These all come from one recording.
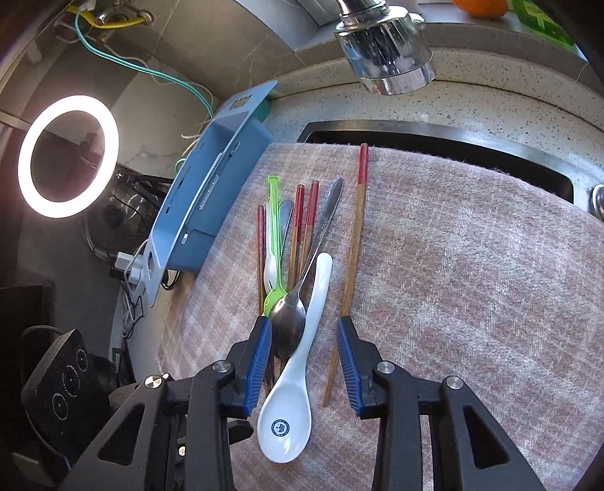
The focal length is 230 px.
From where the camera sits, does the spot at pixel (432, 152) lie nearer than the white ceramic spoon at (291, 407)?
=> no
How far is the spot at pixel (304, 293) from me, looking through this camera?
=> approx. 19.1 cm
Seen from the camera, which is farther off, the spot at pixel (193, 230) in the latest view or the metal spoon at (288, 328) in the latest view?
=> the spot at pixel (193, 230) in the latest view
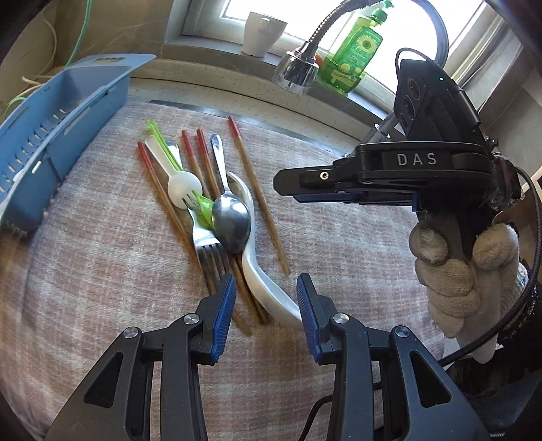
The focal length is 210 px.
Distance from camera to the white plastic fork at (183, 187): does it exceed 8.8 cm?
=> yes
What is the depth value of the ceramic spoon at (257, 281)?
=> approx. 15.3 cm
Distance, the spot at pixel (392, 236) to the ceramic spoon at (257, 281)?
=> approx. 22.2 cm
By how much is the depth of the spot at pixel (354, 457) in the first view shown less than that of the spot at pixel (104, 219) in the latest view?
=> 2.3 cm
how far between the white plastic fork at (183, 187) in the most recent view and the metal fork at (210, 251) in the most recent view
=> approx. 6.5 cm
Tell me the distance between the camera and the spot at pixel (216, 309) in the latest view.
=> approx. 8.7 cm
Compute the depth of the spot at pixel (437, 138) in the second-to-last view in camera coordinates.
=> approx. 18.1 cm
